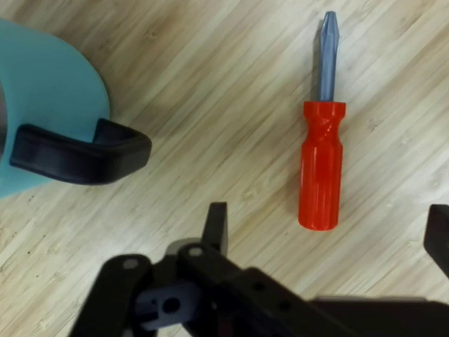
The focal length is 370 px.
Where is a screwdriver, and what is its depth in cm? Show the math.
Position in the image: (322, 165)
Edges: (317, 230), (330, 11)
Span in the image = sqrt((330 - 317)^2 + (230 - 11)^2) = 219 px
True span ≈ 13.0 cm
Distance = focal length * true span / span in the image = 370 * 13.0 / 219 = 22.0 cm
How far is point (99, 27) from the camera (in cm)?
22.4
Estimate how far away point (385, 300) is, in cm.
9.6
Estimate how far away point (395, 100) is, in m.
0.231
